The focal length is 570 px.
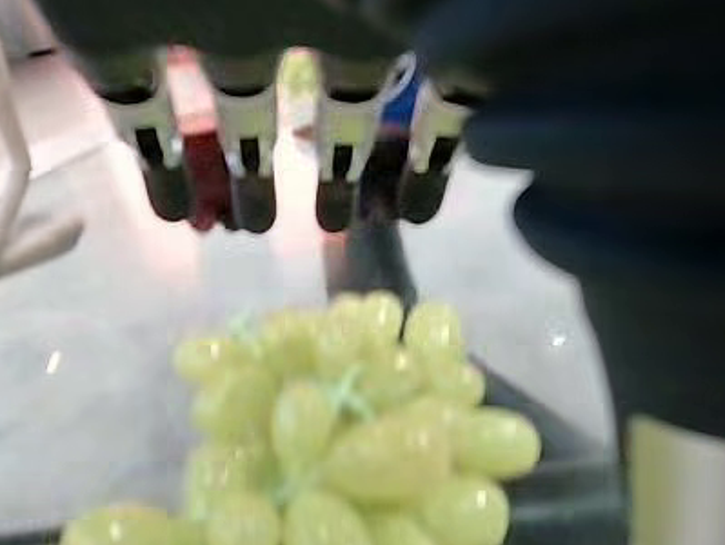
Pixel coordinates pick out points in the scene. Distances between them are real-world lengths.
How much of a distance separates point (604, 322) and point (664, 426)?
0.069ft

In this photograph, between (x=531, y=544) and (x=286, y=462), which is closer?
(x=286, y=462)

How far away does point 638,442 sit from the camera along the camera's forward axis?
0.269ft

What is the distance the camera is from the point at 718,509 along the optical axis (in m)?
0.08

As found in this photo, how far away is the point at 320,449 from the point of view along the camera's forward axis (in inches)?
4.98

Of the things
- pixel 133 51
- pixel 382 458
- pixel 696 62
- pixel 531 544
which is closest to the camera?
pixel 696 62

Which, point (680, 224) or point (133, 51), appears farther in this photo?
point (133, 51)

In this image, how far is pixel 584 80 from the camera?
55 millimetres

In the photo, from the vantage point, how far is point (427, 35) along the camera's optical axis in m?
0.07

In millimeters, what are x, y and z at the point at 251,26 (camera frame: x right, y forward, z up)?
(-16, 85, 36)

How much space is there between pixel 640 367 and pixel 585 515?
0.13 m

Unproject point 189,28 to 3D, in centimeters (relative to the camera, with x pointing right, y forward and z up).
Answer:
(-2.6, 8.7, 3.6)

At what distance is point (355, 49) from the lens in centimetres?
9.2

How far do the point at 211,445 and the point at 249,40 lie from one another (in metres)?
0.10

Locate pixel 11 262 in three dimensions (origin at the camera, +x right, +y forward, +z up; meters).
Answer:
(-0.227, 0.345, 0.008)

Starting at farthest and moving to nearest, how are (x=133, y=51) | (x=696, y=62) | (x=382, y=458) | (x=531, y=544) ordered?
(x=531, y=544), (x=382, y=458), (x=133, y=51), (x=696, y=62)

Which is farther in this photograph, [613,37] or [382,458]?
[382,458]

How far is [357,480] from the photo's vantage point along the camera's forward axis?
0.12 meters

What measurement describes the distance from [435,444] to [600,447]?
0.11 metres

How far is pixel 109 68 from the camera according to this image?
0.321ft

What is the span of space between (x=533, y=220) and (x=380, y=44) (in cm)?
4.0

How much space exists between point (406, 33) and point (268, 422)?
103 millimetres

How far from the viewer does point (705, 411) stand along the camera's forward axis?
0.07 m
